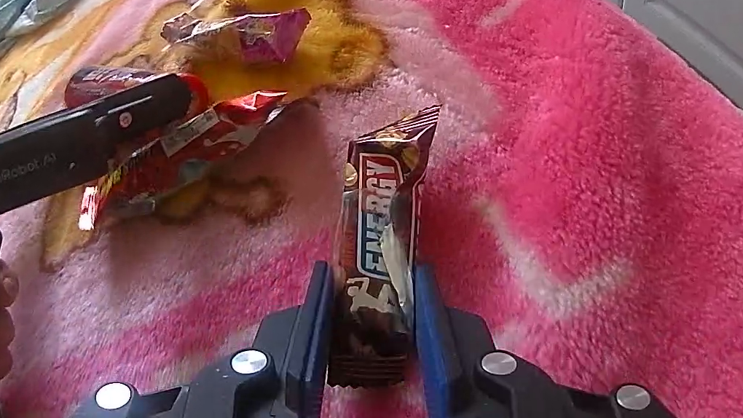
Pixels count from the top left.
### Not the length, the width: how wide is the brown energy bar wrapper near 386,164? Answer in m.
0.021 m.

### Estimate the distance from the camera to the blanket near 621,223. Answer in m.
0.108 m.

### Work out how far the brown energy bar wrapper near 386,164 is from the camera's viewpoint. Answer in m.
0.131 m.

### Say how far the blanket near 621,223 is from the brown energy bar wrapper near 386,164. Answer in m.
0.070 m.

